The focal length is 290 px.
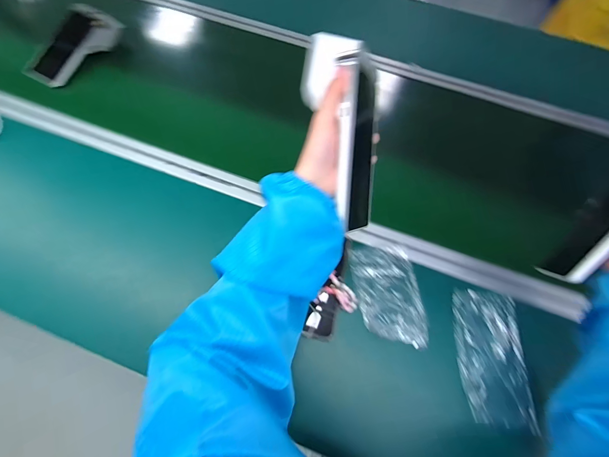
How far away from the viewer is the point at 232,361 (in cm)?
25.4

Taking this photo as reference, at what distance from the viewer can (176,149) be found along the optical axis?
0.78 metres

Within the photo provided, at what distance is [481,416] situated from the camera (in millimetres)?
382

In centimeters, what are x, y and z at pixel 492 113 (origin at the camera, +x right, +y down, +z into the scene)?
(52.3, -32.2, 80.1)

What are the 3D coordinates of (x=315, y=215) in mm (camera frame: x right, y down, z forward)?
(10, -12, 258)

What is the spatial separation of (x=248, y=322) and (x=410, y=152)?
3.271ft

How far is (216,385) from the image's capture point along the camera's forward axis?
220mm

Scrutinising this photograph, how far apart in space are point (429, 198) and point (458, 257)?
668 millimetres

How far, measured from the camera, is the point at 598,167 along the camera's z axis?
611mm

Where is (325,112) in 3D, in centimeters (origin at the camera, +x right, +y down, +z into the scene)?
(2.0, -11.3, 27.8)

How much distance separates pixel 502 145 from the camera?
2.690 ft

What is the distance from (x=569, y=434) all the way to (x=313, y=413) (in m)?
0.29

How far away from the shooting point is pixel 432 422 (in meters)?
0.39

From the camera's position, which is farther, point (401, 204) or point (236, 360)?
point (401, 204)

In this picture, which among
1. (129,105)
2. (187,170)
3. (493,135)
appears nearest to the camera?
(187,170)

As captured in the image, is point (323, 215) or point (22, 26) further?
point (22, 26)

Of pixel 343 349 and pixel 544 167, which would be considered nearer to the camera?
pixel 343 349

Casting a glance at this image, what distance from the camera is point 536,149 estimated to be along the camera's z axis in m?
0.74

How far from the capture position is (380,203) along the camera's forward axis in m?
1.21

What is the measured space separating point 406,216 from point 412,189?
0.11m

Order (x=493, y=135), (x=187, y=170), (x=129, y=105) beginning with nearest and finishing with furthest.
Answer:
(x=187, y=170) → (x=129, y=105) → (x=493, y=135)

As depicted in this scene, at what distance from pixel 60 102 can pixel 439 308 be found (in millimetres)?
839

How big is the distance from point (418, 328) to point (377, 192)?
0.83 meters
